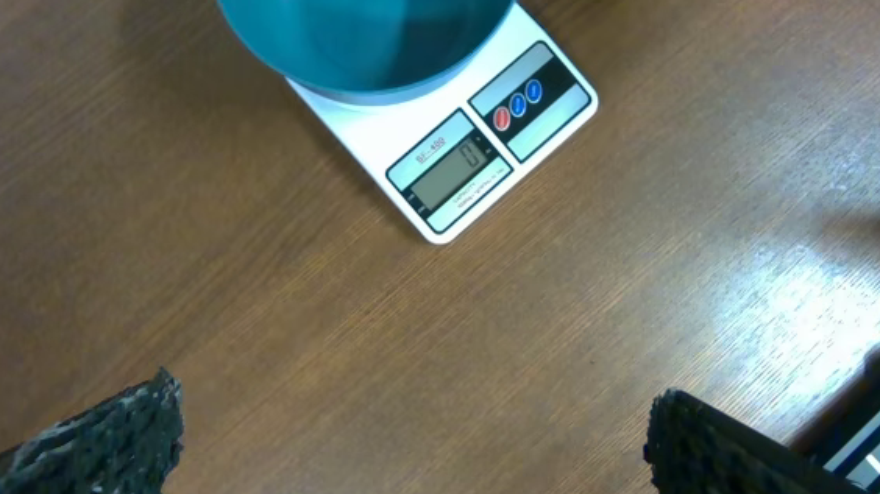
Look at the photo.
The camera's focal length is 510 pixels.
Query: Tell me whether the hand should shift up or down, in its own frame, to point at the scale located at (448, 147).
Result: down
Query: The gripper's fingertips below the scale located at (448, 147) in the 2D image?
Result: yes
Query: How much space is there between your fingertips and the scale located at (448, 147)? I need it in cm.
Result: 25.7
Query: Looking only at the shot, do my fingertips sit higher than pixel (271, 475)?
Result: yes
